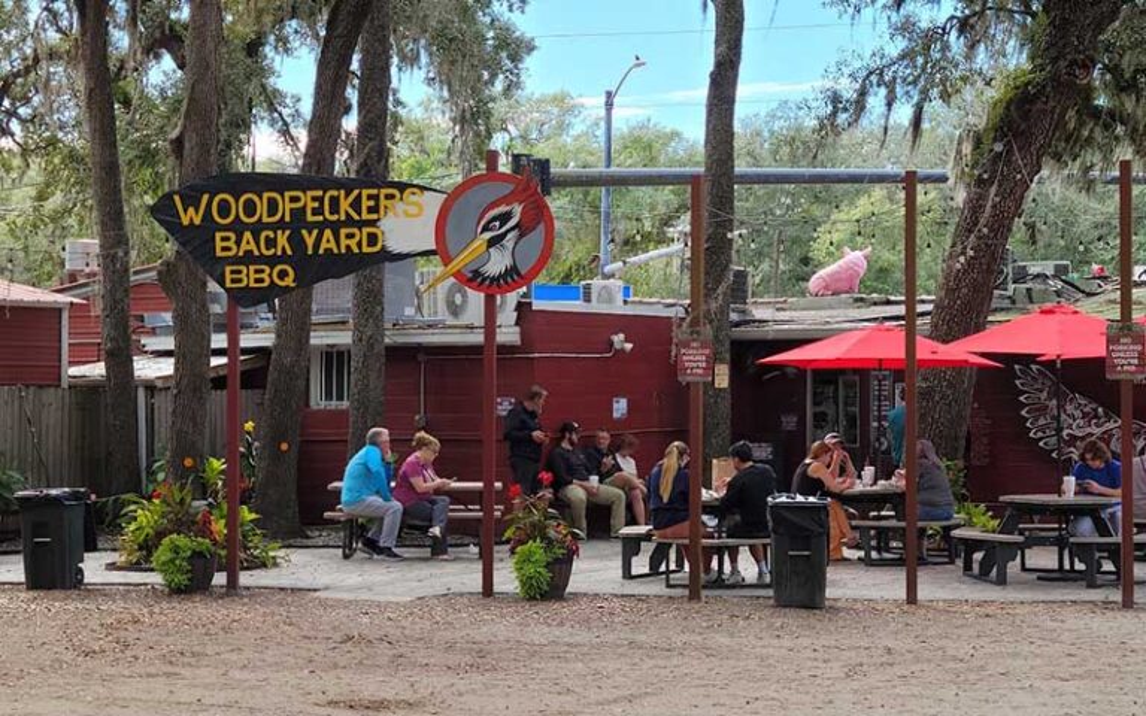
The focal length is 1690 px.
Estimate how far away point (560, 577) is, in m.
13.086
